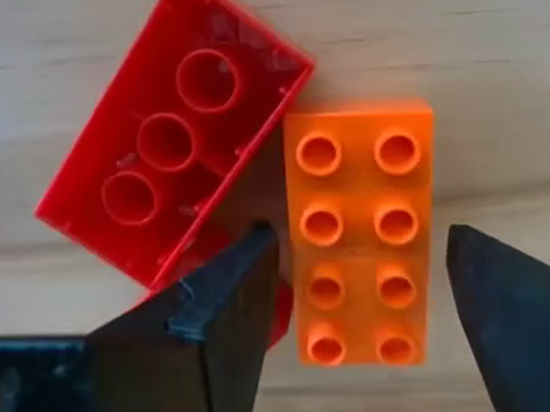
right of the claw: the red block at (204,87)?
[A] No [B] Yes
A
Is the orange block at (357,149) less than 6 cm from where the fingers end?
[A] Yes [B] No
A
